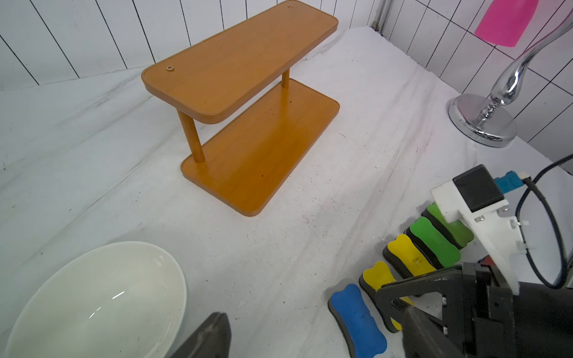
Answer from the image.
Measured from the camera, the closer of the blue eraser seen at <357, 322> and the surface at <145, 154> is the blue eraser seen at <357, 322>.
The depth of the surface at <116, 137> is 38.9 cm.
Of the surface at <423, 100> and the surface at <332, 10>, the shallower in depth is the surface at <423, 100>.
The estimated distance from the surface at <116, 137> to the blue eraser seen at <357, 322> is 41.5 cm.
The 3D distance between the surface at <125, 2> and the surface at <332, 10> comes to 49.5 cm.
The straight-line distance between the surface at <561, 67> and the surface at <423, 100> is 27.8 cm.
The image puts the surface at <125, 2> at a depth of 43.3 cm.
